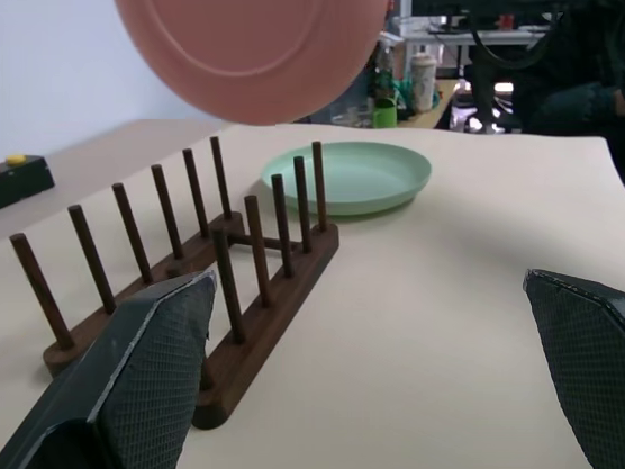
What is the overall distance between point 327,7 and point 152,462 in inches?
11.37

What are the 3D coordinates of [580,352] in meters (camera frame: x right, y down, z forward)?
(0.049, 0.022, 0.078)

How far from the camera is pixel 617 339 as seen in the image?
0.068m

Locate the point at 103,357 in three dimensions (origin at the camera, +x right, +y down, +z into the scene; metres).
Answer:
(-0.031, 0.018, 0.066)

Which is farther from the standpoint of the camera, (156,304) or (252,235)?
(252,235)

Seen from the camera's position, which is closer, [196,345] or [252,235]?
[196,345]

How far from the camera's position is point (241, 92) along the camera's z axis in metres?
0.333

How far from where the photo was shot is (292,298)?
317mm

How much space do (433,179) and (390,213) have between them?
0.107m

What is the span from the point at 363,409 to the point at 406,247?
0.184 metres

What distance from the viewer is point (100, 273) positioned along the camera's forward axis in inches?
11.94

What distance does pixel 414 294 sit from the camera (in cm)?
33.1

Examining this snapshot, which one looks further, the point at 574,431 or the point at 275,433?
the point at 275,433

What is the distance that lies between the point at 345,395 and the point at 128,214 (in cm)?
19.7

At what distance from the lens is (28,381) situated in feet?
0.908

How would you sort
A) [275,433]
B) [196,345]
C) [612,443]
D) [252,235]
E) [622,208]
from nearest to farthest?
1. [612,443]
2. [196,345]
3. [275,433]
4. [252,235]
5. [622,208]

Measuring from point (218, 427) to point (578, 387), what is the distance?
0.659 feet

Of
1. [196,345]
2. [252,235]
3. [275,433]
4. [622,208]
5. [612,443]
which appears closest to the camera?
[612,443]

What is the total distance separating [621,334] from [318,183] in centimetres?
32.1

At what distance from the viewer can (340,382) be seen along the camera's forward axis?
25.7 centimetres

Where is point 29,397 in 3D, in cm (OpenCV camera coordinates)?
(-16.8, 9.7, 26.5)

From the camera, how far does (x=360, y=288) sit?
343 mm

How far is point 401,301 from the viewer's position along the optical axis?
323 millimetres
